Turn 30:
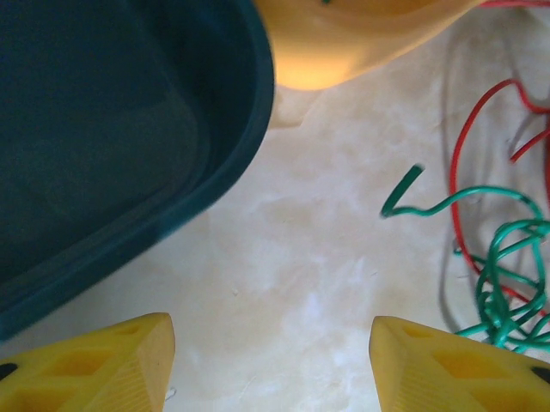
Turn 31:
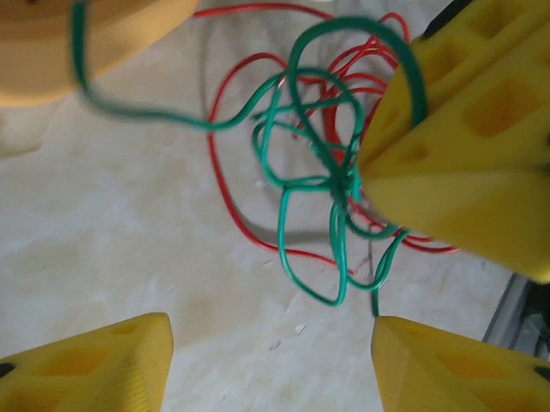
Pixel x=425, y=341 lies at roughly 75 millimeters from the camera.
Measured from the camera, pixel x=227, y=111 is 187 millimeters away.
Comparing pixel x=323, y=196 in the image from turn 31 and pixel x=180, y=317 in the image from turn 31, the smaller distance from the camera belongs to pixel x=180, y=317 in the image from turn 31.
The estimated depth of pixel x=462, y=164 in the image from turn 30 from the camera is 189 millimeters.
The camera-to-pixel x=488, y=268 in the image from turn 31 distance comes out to 273 millimeters.
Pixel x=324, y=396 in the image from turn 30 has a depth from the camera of 149 millimeters.
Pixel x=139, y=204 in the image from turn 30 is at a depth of 143 millimeters.
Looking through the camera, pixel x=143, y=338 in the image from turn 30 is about 75 millimeters away.
